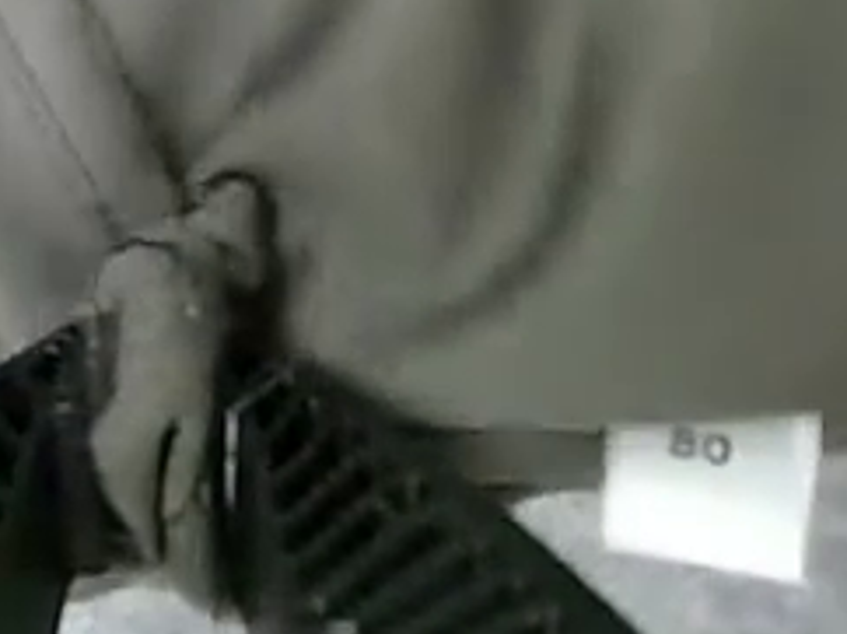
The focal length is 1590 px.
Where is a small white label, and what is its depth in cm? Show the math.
Position in the image: (708, 495)
Opposite edges: (606, 478), (808, 501)
Size in pixels = √((808 - 606)² + (501 - 478)²) = 203 px
Real size ≈ 1.8 cm
Distance from the camera = focal length × real size / size in pixels = 1590 × 1.8 / 203 = 14.1 cm
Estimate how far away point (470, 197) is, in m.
0.125
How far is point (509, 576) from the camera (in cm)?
9.6
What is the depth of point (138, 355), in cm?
11.9
